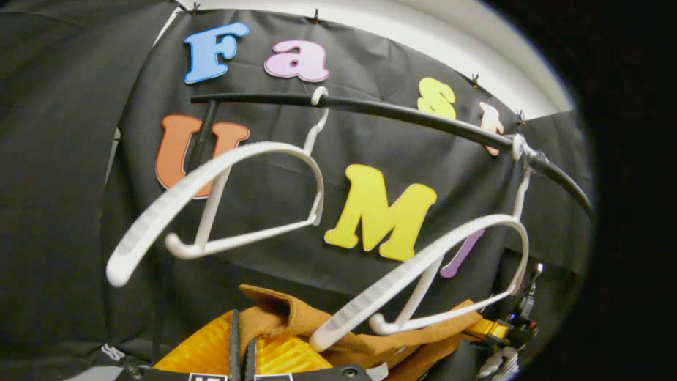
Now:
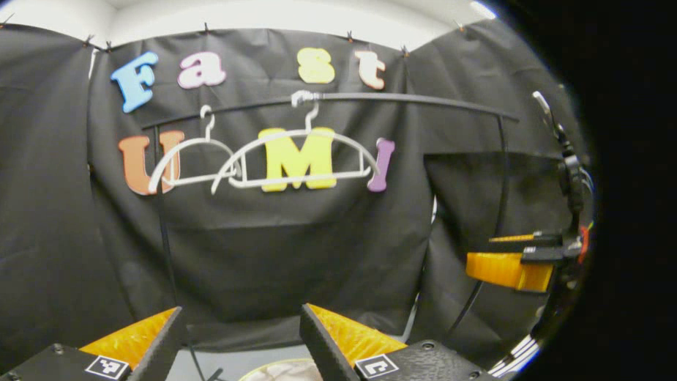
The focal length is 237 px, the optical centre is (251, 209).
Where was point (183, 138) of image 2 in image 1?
[248, 137]
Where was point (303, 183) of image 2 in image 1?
[376, 247]
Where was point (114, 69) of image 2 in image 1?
[192, 33]
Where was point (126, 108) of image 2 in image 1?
[188, 79]
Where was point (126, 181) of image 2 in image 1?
[155, 167]
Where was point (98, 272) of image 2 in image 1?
[80, 263]
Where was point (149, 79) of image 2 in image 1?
[229, 52]
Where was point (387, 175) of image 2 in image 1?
[462, 263]
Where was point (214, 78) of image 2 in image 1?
[312, 73]
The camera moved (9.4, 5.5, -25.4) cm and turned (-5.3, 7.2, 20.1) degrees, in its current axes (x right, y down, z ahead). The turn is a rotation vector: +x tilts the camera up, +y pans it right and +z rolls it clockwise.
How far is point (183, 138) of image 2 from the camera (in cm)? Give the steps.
In image 1: (248, 137)
Lens distortion: too large to triangulate
Estimated depth ≈ 89.3 cm
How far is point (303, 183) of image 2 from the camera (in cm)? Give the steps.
In image 1: (376, 247)
Lens distortion: too large to triangulate
Estimated depth ≈ 93.2 cm
